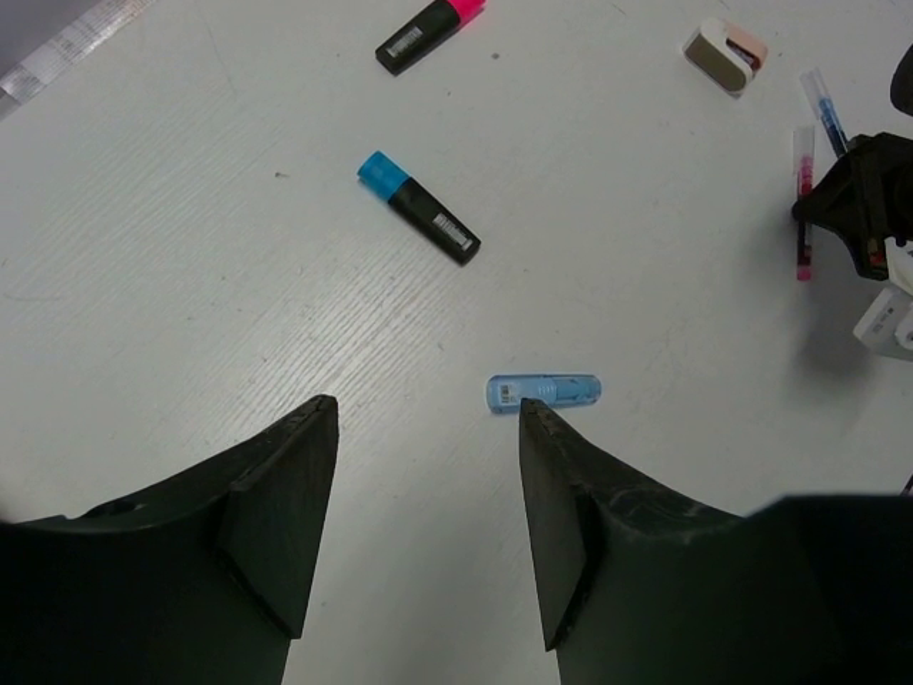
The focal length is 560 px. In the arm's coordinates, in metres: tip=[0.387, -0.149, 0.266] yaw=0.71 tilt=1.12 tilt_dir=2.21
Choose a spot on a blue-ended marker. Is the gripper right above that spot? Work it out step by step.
Blue-ended marker: at (418, 211)
Where the gripper would land: (391, 451)
Offset right in the picture ≈ 0.016 m
Offset up in the picture ≈ 0.175 m
Picture right, in the arm's axes = (cos(yaw), sin(yaw)) = (cos(0.71), sin(0.71)) = (0.758, 0.652)
Picture up, in the arm's axes = (-sin(yaw), cos(yaw)) = (-0.652, 0.758)
Move = offset right × picture right + offset up × picture up = 0.016 × (0.758, 0.652) + 0.175 × (-0.652, 0.758) = (-0.102, 0.143) m
New position = tip + move = (0.387, -0.149) + (-0.102, 0.143) = (0.285, -0.006) m
Length of the move = √((-0.102)² + 0.143²) = 0.176 m
Lined up (within 0.02 m)? 0.176 ≥ 0.02, so no
